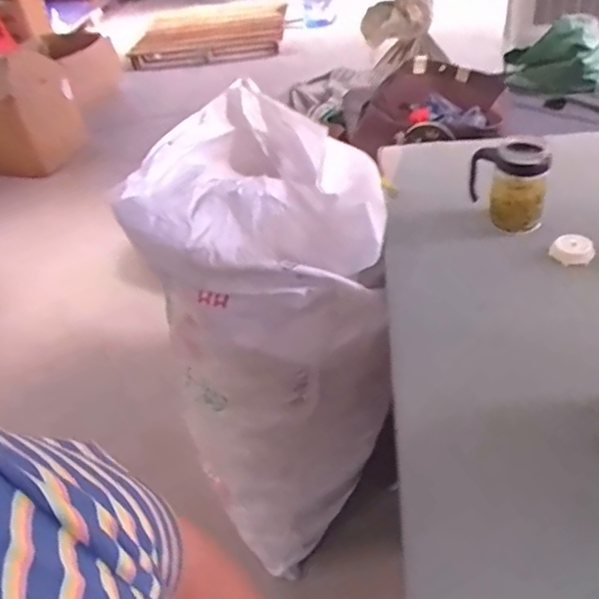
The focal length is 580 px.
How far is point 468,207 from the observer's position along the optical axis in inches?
37.73

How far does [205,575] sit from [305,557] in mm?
857

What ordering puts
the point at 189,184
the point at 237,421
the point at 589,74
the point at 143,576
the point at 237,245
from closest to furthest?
1. the point at 143,576
2. the point at 237,245
3. the point at 189,184
4. the point at 237,421
5. the point at 589,74

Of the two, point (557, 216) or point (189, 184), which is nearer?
point (189, 184)

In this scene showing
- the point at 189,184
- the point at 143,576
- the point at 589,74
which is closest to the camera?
the point at 143,576

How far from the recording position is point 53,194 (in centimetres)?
251.1

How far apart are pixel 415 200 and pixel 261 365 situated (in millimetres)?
394

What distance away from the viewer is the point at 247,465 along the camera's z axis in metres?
1.182

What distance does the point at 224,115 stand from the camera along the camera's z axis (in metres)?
1.135

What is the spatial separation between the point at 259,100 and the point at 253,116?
3.2 centimetres

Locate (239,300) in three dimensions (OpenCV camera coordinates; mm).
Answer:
(-91, 2, 879)

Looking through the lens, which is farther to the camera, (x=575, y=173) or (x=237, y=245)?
(x=575, y=173)

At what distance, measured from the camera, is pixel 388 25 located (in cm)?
218.1

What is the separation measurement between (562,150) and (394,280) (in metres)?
0.478

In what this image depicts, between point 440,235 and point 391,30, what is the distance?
160.0 centimetres

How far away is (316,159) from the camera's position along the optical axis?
104.7 centimetres

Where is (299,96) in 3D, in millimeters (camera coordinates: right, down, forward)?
(-2, -746, 2123)

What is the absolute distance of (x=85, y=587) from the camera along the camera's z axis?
248 mm

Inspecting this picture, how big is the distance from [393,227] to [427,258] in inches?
3.39

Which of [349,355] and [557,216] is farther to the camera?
[557,216]

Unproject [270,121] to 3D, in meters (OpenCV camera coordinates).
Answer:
(-0.055, -0.339, 1.104)

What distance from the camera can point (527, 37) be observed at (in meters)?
1.871

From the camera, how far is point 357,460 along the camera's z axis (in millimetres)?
1177
